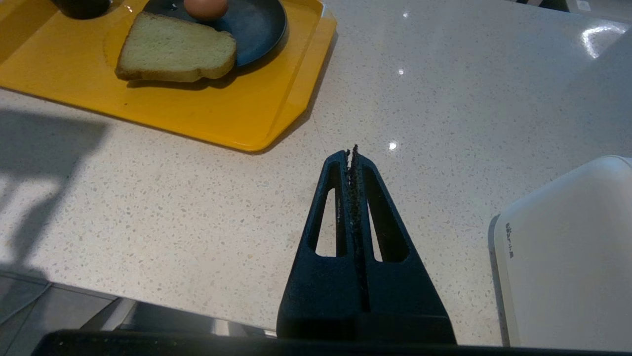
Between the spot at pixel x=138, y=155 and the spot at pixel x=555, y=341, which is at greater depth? spot at pixel x=138, y=155
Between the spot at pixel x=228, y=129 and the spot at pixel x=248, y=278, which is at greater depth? spot at pixel x=228, y=129
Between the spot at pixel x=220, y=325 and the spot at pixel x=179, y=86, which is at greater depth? spot at pixel x=179, y=86
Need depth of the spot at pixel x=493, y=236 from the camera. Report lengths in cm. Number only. 32.3
